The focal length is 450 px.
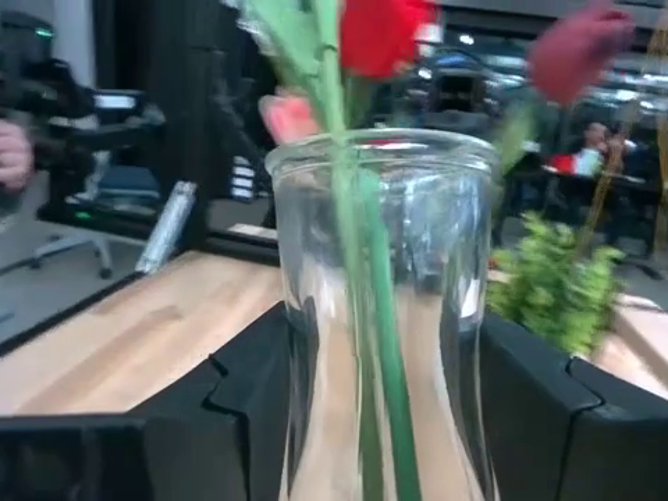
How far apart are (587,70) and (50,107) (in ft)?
2.415

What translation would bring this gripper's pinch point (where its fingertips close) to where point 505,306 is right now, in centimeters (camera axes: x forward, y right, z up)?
(29.9, 14.3, -3.4)

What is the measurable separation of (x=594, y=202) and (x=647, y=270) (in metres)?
0.725

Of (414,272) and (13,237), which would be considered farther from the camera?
(13,237)

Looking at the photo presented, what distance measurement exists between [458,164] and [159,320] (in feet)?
1.541

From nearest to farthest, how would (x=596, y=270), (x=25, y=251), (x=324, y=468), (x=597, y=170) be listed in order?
(x=324, y=468) → (x=596, y=270) → (x=25, y=251) → (x=597, y=170)

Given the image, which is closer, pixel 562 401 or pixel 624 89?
pixel 562 401

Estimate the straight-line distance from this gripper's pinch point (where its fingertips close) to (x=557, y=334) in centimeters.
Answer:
32.2

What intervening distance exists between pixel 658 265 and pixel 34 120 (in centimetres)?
457.0

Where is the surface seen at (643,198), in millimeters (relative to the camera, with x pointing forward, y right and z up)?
(3867, 2709, 457)

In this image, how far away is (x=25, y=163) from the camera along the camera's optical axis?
0.631 metres

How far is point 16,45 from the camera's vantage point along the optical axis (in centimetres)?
61.2

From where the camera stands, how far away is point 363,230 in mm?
86

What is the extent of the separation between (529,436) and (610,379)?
1.5 cm

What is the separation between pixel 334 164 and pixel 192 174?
63.4 centimetres

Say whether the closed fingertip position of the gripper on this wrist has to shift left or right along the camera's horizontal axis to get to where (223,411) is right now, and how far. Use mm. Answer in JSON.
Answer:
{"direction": "left", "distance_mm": 27}

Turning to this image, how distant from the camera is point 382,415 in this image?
0.274 feet

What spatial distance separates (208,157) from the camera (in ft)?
2.201

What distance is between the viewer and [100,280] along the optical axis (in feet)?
8.316

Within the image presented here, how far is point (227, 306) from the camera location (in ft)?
1.795

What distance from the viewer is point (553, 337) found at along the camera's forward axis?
1.235 feet

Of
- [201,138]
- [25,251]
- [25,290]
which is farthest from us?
[25,251]

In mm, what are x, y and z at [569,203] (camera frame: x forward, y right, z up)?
(3933, 2083, 413)

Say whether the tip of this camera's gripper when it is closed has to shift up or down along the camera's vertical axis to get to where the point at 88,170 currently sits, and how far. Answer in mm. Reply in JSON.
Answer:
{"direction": "up", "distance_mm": 151}

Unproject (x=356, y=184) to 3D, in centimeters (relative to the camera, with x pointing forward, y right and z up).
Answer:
(8.6, 0.4, 1.3)

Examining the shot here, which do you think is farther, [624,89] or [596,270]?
[624,89]

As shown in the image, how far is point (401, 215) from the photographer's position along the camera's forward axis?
85mm
